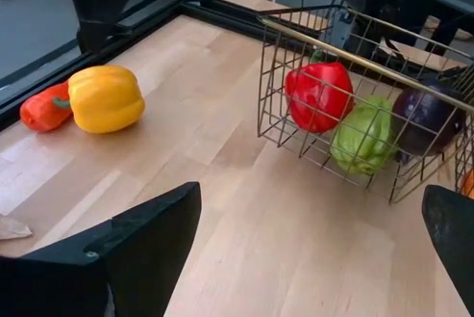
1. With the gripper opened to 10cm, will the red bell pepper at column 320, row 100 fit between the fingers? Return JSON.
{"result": true}
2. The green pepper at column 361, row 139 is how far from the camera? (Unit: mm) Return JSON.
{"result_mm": 336}
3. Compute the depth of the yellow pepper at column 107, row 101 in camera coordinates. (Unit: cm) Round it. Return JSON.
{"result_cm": 34}
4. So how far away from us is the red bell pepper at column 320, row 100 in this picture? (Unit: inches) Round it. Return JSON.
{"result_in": 13}
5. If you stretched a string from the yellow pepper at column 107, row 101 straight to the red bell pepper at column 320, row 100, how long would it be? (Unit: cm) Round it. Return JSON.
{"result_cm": 24}
